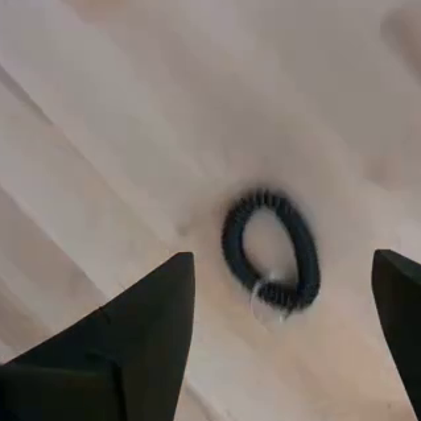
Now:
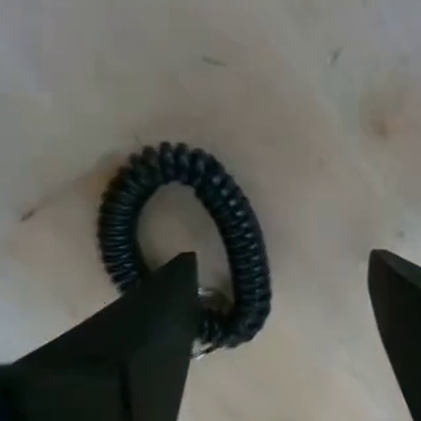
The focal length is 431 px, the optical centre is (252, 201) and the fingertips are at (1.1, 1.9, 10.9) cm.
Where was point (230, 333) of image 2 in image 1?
[297, 300]
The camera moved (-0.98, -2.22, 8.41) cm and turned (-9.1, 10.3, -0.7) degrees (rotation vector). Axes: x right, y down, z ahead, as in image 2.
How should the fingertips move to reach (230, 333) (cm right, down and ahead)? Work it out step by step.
Match in image 1: (297, 300)
Lens distortion: small
Corrected for the turn = (297, 300) rotated by (9.1, -10.3, 0.7) degrees = (218, 230)
Shift in y = 230 − 333 = -103 px
Pixels from centre = 230 − 201 = 29 px
Depth = (focal length × move down − pixels from centre × move ahead) ÷ shift = (431 × (-2.22) − 29 × 8.41) ÷ (-103) = (-956.82 − 243.89) ÷ (-103) = -1200.71 ÷ (-103) = 11.7 cm
Right of the camera = (x − centre x) × depth ÷ focal length = (230 − 252) × 11.7 ÷ 431 = -0.6 cm
Down from the camera = (y − centre y) × depth ÷ focal length = (333 − 201) × 11.7 ÷ 431 = 3.6 cm
Offset = (right, down, depth) − fingertips = (-0.6, 3.6, 11.7) − (1.1, 1.9, 10.9) = (-1.7, 1.7, 0.8) cm
Between the fingers? no
